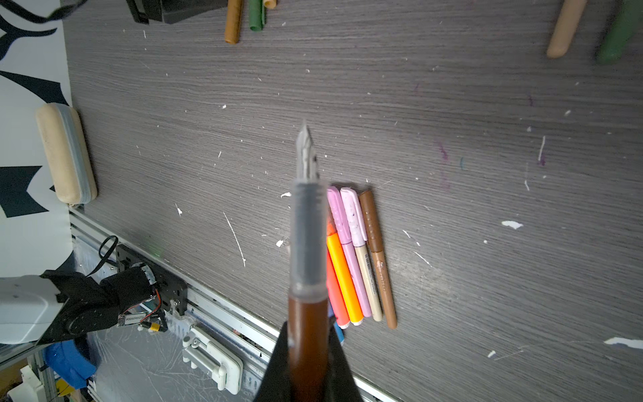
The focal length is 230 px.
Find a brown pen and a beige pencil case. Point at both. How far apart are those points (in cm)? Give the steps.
Brown pen: at (376, 245), depth ≈ 22.3 cm
Beige pencil case: at (57, 118), depth ≈ 41.4 cm
Difference in the image plane ≈ 56.1 cm
Depth difference = 41.4 − 22.3 = 19.1 cm
Distance = √(difference in the image plane² + depth difference²) = √(56.1² + 19.1²) = 59.3 cm
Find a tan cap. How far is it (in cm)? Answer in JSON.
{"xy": [369, 211], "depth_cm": 22.0}
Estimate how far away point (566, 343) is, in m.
0.181
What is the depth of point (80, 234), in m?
0.535
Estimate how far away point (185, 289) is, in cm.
38.4
